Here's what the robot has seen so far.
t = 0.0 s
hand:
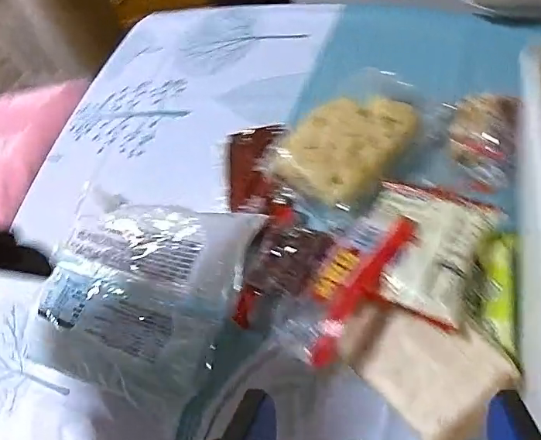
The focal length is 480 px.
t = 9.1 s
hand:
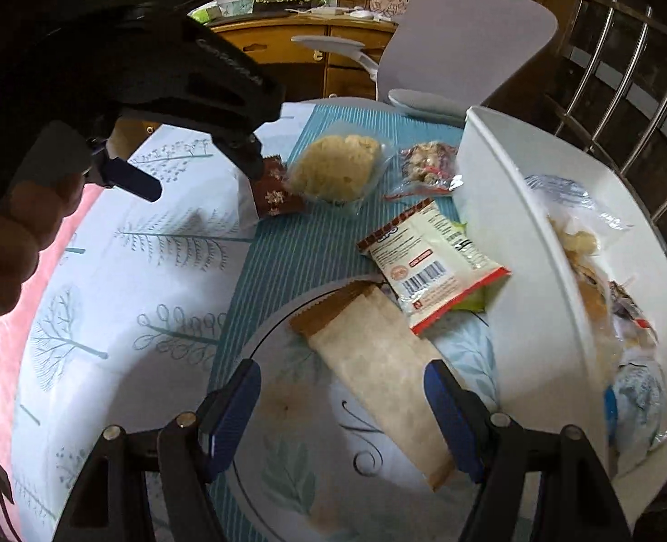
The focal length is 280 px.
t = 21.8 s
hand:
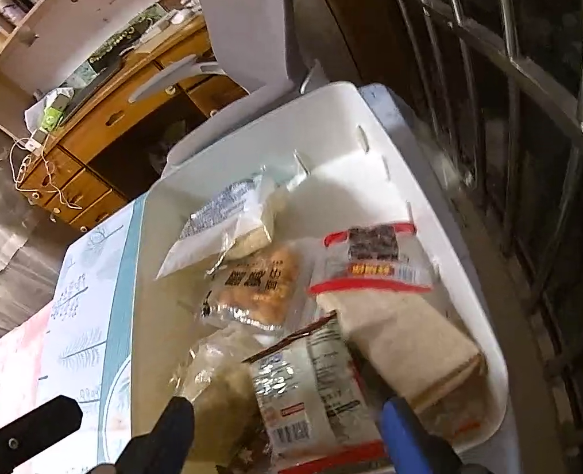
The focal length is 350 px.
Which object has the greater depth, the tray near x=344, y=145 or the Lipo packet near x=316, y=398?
tray
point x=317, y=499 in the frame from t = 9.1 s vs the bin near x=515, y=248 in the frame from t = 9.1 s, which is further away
bin near x=515, y=248 in the frame from t = 9.1 s
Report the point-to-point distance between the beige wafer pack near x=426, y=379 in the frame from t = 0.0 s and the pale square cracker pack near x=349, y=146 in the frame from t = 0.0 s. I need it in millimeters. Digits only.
142
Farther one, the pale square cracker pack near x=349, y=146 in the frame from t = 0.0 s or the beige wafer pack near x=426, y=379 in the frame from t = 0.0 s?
pale square cracker pack
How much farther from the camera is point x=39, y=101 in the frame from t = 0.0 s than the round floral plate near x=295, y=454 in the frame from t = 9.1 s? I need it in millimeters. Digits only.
547
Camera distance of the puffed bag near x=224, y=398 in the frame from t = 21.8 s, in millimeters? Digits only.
214
